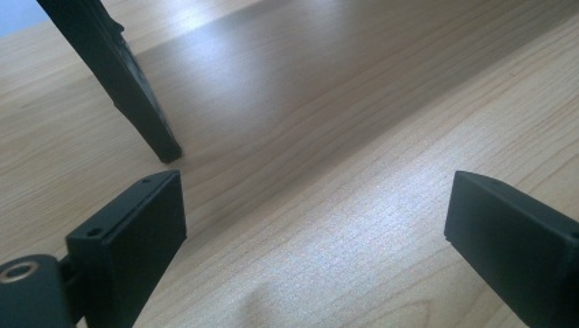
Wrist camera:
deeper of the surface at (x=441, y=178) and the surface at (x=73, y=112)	The surface at (x=73, y=112)
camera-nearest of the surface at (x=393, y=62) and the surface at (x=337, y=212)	The surface at (x=337, y=212)
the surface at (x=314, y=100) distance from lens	19.9 cm
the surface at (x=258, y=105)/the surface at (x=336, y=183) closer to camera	The surface at (x=336, y=183)
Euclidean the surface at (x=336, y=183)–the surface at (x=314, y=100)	6.9 cm
